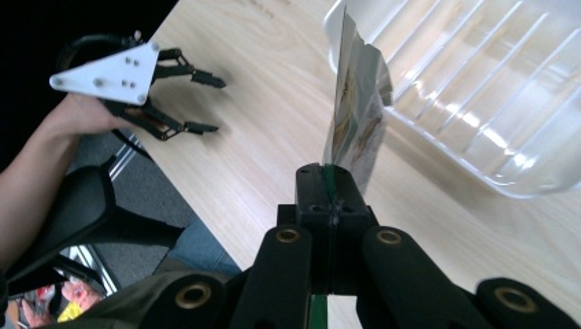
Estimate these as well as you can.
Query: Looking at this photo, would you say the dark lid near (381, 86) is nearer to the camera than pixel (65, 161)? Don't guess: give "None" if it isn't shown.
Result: None
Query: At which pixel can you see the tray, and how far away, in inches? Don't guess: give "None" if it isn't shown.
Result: (480, 88), 12 inches
